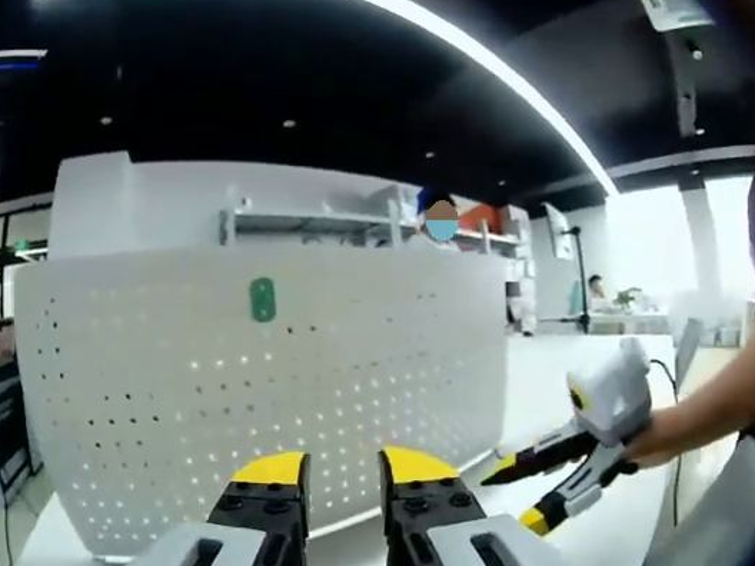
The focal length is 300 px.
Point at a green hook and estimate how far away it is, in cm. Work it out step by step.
Position in the image: (262, 299)
Endpoints: (262, 277), (262, 322)
Apparent span = 322 - 277 = 45 px
True span: about 4.6 cm
Distance = focal length * true span / apparent span = 300 * 4.6 / 45 = 30.7 cm
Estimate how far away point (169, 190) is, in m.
2.352
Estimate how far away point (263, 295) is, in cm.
30.7
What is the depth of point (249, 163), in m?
2.706
